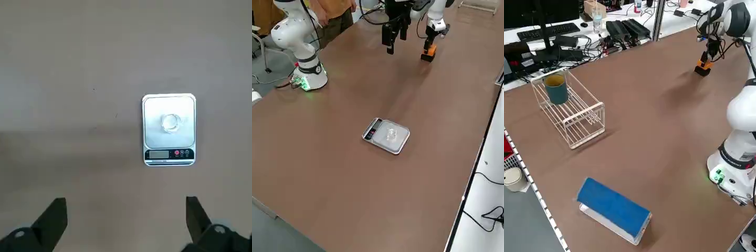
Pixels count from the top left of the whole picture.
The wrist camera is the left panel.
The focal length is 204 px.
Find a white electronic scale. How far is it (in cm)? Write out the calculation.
Position in the image: (161, 139)
Endpoints: (169, 94), (170, 165)
Size in pixels = √((170 − 169)² + (165 − 94)²) = 71 px
Physical size ≈ 20.0 cm
Distance = focal length × physical size ÷ size in pixels = 204 × 20.0 ÷ 71 = 57.5 cm
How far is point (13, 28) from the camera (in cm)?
56.8
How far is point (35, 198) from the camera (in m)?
0.619
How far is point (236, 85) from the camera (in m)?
0.566
